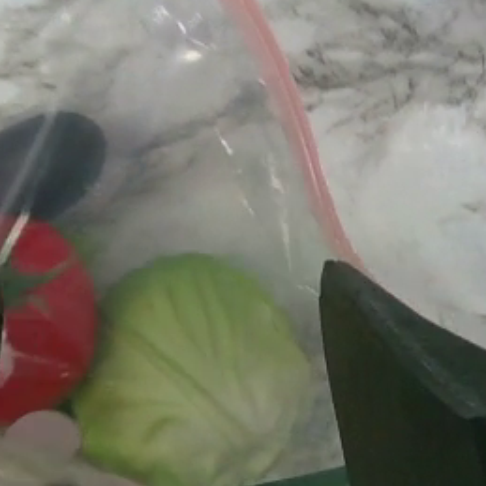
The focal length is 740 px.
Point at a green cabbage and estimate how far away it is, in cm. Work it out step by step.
Pixel: (194, 394)
Endpoints: (146, 485), (241, 272)
Apparent size = √((241 - 146)² + (485 - 272)²) = 233 px
Physical size ≈ 9.0 cm
Depth = focal length · physical size / apparent size = 740 · 9.0 / 233 = 28.6 cm
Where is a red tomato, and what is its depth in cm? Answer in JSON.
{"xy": [47, 342], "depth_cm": 26.7}
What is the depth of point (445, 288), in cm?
33.3
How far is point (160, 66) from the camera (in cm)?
36.6
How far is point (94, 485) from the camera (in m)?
0.284
